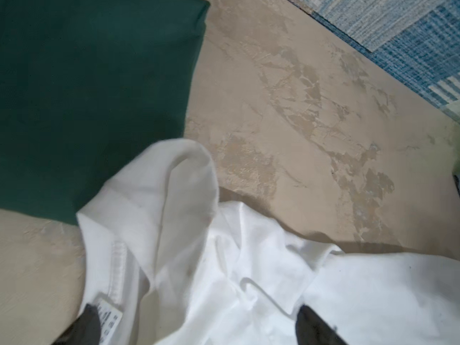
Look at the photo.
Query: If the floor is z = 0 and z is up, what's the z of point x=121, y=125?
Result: 2.6 centimetres
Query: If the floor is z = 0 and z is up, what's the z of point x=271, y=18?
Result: 0.0 centimetres
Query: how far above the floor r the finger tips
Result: 12.6 centimetres
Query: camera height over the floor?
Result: 22.1 centimetres
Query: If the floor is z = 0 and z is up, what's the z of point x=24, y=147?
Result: 2.8 centimetres
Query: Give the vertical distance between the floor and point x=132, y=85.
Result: 2.6 centimetres
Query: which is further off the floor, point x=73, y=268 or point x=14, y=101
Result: Point x=14, y=101
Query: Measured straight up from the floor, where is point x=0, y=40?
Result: 2.2 centimetres
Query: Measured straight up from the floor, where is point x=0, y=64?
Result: 2.3 centimetres
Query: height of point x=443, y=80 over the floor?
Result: 2.0 centimetres
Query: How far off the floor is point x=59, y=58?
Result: 2.4 centimetres
